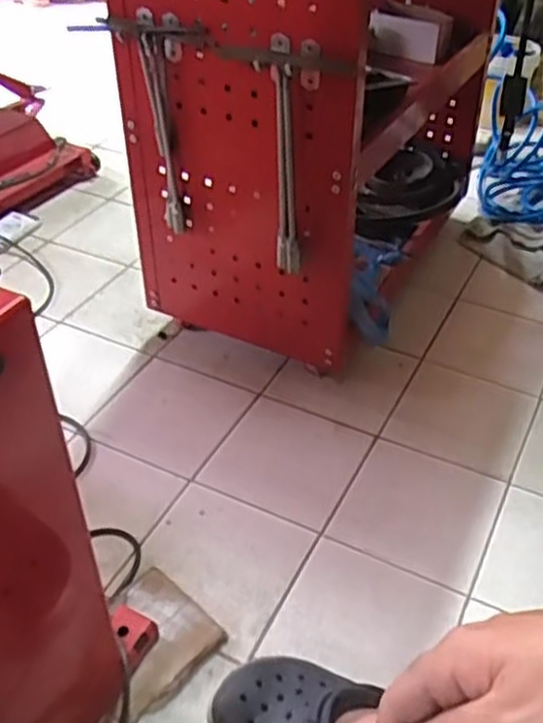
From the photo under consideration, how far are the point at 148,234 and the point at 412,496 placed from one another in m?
0.584

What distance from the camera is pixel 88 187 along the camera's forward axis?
6.015 ft

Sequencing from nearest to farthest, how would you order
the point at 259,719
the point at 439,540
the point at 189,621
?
the point at 259,719, the point at 189,621, the point at 439,540

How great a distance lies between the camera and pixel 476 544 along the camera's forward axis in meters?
1.033

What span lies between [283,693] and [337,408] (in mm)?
490

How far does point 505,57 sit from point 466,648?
202.6cm

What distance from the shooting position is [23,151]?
1.749 metres

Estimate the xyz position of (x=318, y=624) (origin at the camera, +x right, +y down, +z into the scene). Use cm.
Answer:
(5.7, 31.5, 93.8)

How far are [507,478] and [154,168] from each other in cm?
69.2

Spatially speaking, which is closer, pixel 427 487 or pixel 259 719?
pixel 259 719

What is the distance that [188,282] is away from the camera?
1239 millimetres

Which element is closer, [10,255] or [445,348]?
[445,348]

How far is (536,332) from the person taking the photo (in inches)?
54.31

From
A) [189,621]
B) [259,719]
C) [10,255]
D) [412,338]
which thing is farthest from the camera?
[10,255]

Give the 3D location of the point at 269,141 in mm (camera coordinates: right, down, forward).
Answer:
(-3, -292, 994)

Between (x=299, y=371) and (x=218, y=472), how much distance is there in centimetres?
23.5

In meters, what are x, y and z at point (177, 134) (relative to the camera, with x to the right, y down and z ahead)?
(-0.132, -0.322, 1.069)

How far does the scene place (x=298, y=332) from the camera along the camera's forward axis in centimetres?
119.4

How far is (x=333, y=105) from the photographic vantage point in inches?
36.31

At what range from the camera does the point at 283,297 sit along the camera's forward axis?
3.784ft

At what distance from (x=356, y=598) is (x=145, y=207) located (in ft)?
2.181

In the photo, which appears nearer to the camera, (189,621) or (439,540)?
(189,621)

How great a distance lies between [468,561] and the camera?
39.73 inches
